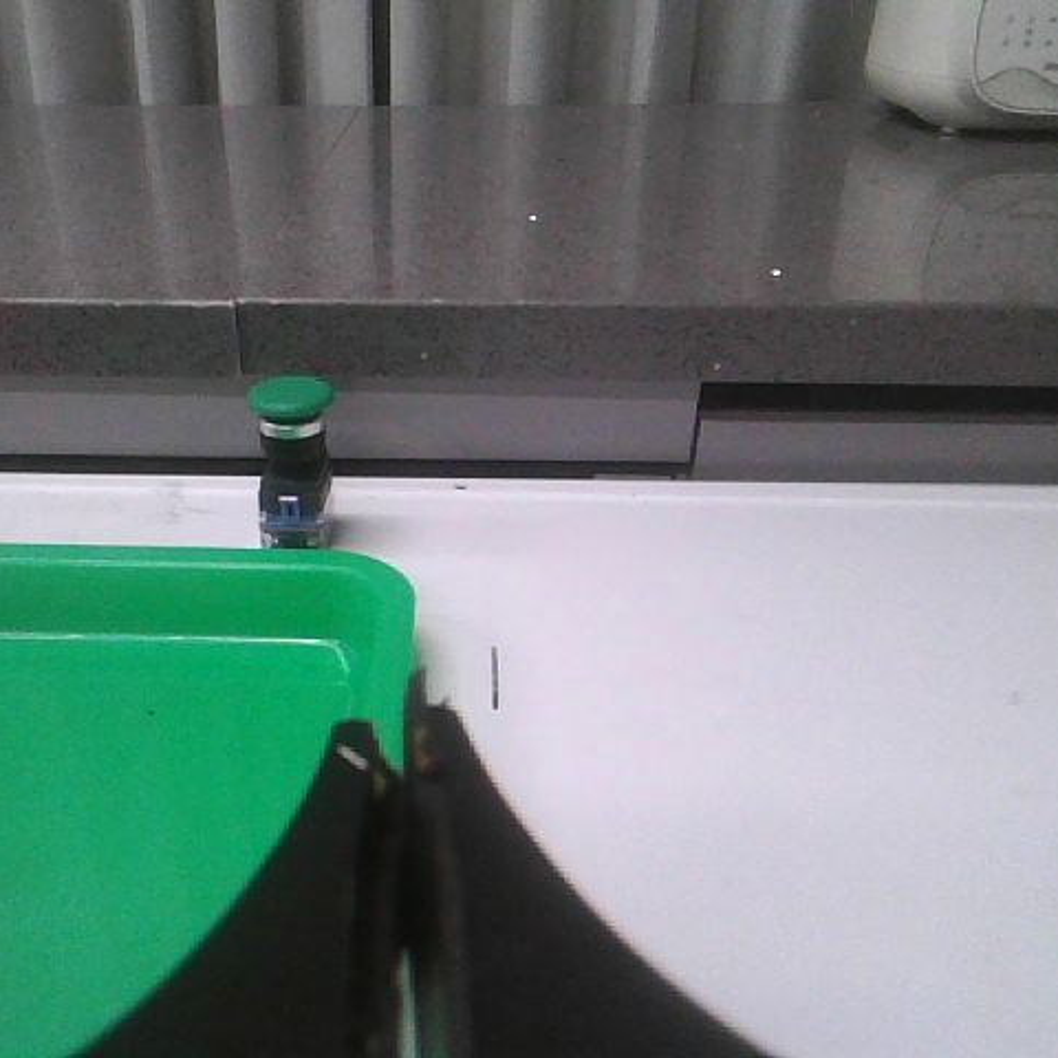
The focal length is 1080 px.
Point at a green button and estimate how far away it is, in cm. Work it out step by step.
Position in the image: (289, 397)
Opposite edges: (250, 398), (333, 398)
Size in the image = 333 - 250 = 83 px
True size ≈ 3.6 cm
Depth = focal length * true size / size in the image = 1080 * 3.6 / 83 = 46.8 cm
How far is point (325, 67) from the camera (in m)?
1.052
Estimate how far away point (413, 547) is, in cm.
49.6
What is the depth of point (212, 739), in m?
0.378
